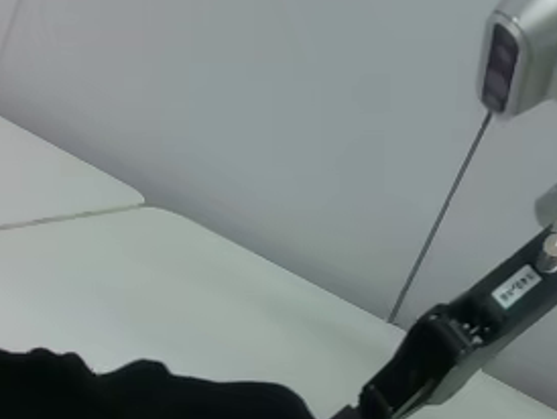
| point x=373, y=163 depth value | 88 centimeters |
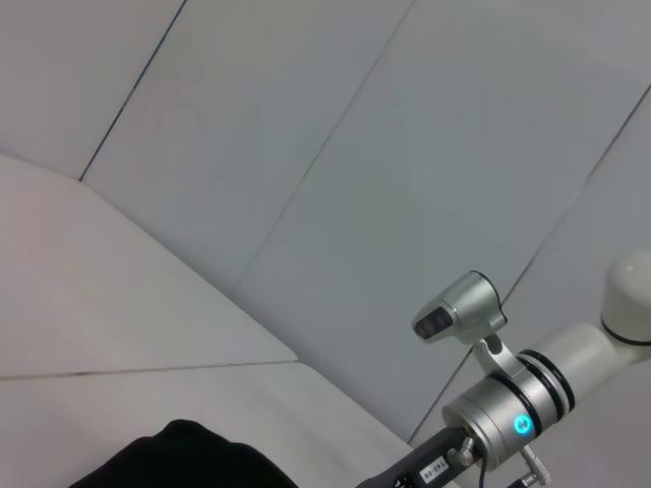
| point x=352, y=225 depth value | 94 centimeters |
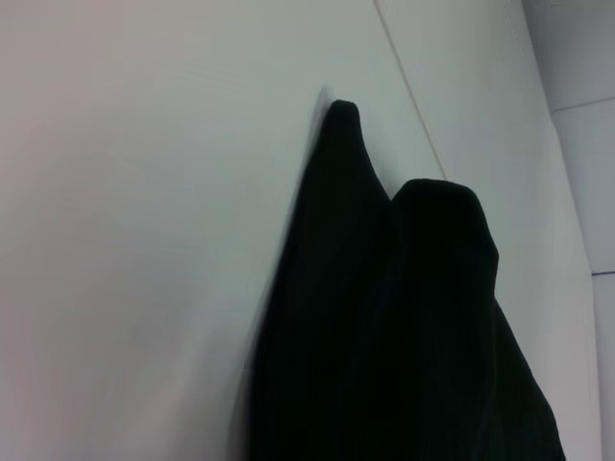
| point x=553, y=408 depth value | 64 centimeters |
